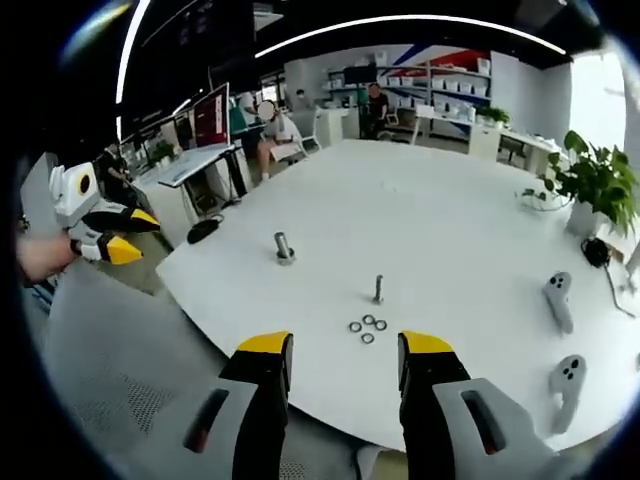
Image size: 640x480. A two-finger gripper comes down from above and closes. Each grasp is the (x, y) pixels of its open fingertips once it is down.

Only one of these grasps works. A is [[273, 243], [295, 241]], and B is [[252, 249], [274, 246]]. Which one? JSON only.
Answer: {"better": "A", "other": "misses"}

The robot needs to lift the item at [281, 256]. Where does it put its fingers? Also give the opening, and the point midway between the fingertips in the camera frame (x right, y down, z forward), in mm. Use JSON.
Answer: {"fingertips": [[271, 246], [296, 247]], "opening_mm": 51, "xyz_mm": [-99, 10, 391]}

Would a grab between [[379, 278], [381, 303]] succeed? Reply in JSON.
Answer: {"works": true}

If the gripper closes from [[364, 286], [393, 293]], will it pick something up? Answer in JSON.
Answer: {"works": true}

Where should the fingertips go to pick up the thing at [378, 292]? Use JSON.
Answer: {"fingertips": [[366, 297], [390, 283]]}

